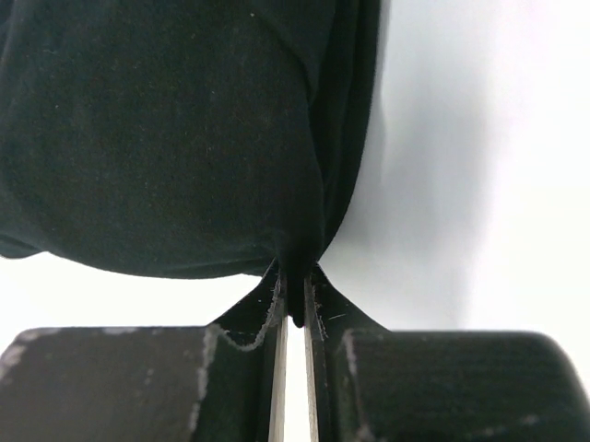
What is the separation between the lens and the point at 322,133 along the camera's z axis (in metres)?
0.13

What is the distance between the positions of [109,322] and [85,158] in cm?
17.7

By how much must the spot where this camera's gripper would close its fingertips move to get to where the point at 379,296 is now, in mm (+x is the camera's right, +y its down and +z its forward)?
(35, 14, 5)

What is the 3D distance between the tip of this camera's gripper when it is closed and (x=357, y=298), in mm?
33

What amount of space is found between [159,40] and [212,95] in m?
0.03

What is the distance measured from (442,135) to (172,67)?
0.336ft

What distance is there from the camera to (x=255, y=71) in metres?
0.13

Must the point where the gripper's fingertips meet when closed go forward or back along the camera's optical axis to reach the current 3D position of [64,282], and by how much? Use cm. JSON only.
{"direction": "forward", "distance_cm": 16.2}

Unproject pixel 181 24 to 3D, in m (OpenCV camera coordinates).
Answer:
(-0.043, -0.072, 0.129)

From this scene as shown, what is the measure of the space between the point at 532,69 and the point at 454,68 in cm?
2.3

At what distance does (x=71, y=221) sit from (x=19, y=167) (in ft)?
0.11

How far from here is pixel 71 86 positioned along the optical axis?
150 mm

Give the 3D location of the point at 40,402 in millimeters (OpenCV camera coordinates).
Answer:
(-22, 15, 30)

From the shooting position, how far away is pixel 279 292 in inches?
4.07

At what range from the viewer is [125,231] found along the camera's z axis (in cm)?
16.2

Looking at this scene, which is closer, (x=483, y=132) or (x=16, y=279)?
(x=483, y=132)

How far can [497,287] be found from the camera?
5.07 inches

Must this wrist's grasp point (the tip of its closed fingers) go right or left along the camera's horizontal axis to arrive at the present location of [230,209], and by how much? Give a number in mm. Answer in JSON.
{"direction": "left", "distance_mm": 26}

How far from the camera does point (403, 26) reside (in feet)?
0.41

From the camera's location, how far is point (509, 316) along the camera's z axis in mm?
129

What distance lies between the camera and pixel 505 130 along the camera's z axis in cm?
11.7

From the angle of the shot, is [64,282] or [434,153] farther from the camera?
[64,282]

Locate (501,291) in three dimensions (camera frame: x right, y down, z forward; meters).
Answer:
(0.072, 0.024, 0.128)

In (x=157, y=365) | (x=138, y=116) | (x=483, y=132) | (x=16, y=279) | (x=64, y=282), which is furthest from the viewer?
(x=16, y=279)

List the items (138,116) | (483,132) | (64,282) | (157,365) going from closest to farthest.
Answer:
(157,365), (483,132), (138,116), (64,282)

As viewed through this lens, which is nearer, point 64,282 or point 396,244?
point 396,244
